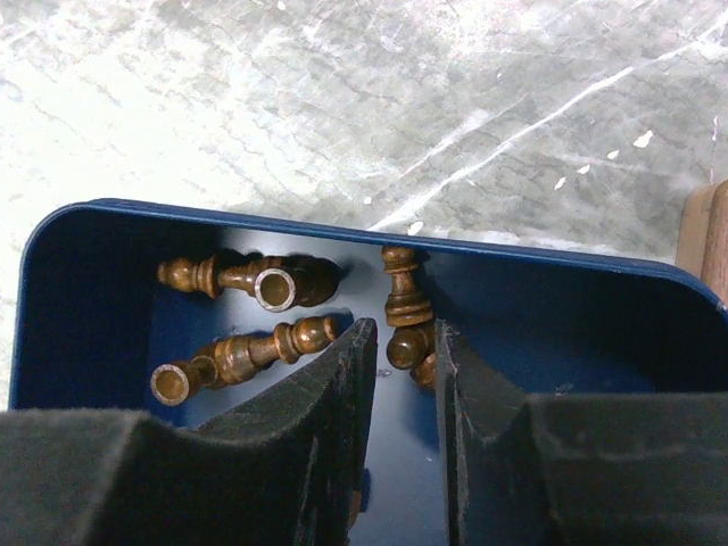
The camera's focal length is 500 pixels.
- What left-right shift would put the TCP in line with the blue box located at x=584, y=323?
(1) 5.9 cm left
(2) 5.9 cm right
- 2
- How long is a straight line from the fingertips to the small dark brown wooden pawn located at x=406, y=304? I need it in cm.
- 1.3 cm
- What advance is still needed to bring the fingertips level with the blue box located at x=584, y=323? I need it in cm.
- 1.1 cm
